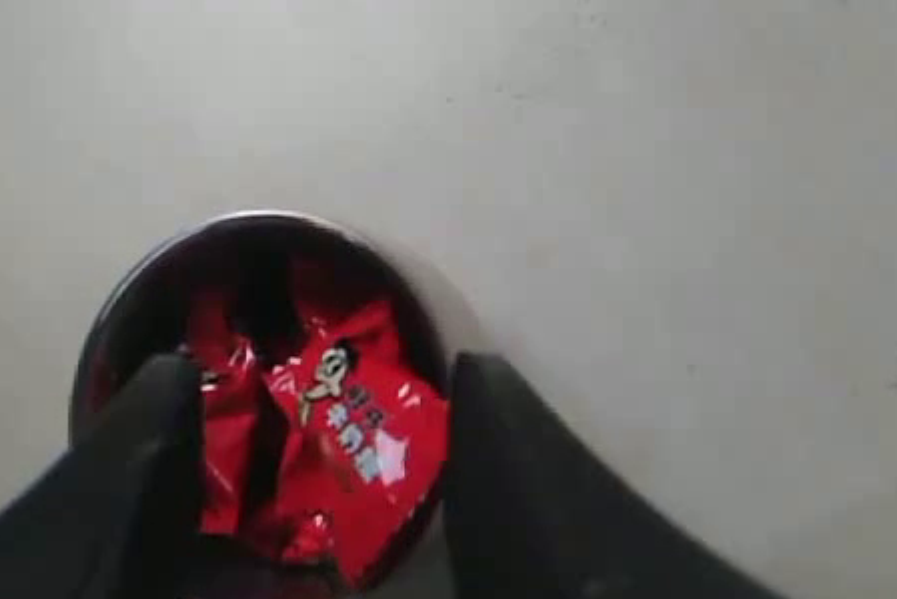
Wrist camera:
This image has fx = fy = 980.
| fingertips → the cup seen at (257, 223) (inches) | 2 |
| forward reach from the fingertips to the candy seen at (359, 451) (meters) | 0.04 |
